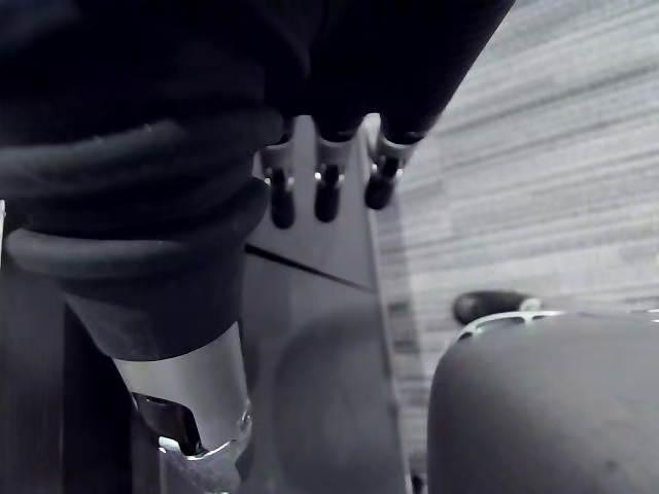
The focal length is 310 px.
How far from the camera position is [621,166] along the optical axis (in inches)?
18.42

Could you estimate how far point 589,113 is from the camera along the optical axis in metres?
0.49

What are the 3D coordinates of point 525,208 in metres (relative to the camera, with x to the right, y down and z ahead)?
(0.342, -0.085, 0.521)

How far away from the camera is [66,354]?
9.5cm

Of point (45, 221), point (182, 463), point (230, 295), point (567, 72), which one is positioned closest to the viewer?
point (45, 221)

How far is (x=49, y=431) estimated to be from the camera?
88 millimetres

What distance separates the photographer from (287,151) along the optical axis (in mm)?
144

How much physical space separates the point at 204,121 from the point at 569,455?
15.6cm

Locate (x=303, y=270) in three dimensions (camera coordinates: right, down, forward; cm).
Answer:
(-1.6, 1.0, 26.6)

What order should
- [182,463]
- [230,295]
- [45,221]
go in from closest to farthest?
[45,221]
[230,295]
[182,463]

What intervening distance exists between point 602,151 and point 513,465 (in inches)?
22.36

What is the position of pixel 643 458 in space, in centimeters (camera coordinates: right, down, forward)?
(10.7, 6.7, 10.0)

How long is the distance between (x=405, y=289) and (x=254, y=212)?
571mm

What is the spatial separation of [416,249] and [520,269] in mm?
173

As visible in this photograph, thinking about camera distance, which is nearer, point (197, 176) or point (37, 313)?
point (197, 176)

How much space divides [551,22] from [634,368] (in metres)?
0.66

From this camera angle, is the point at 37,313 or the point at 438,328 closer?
the point at 37,313

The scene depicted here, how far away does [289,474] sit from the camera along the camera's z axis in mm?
196

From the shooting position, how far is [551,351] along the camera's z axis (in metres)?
0.13

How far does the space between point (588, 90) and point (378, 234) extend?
1.356 ft

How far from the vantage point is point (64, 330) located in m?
0.10

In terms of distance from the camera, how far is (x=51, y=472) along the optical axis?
0.281ft

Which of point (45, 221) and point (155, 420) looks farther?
point (155, 420)
